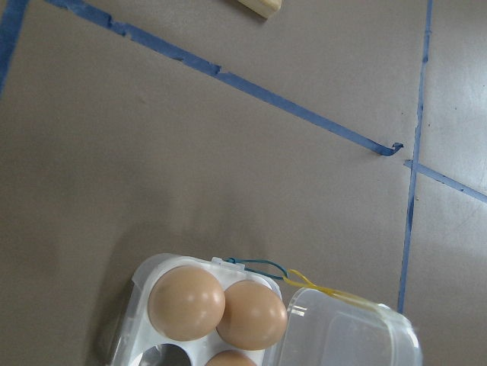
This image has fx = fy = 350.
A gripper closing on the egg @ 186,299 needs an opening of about 1.7 inches.
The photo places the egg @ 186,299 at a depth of 7.8 inches.
